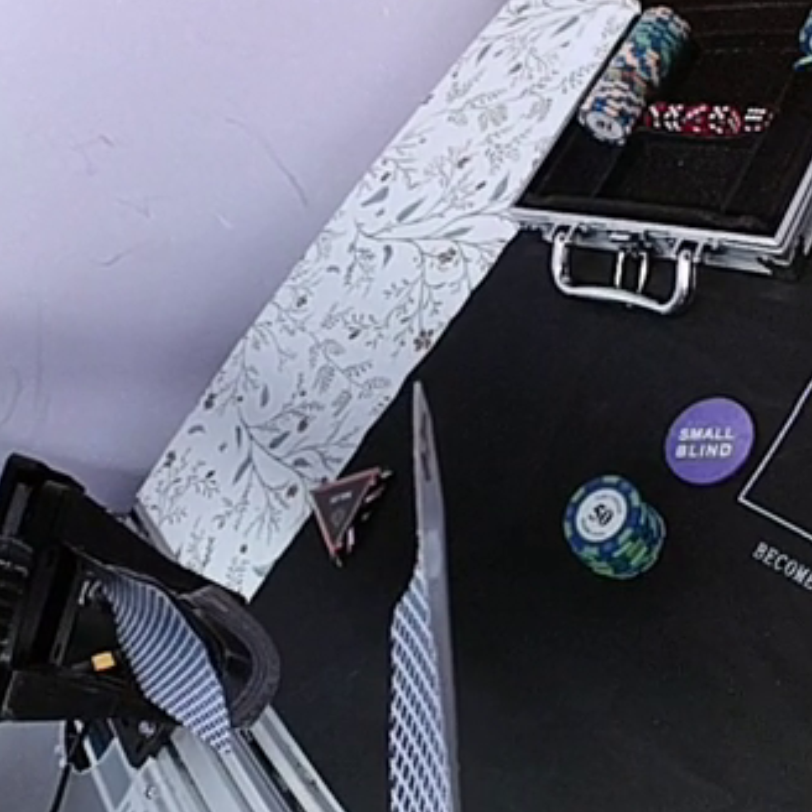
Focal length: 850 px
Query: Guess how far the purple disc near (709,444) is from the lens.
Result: 40.0 cm.
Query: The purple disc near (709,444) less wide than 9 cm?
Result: Yes.
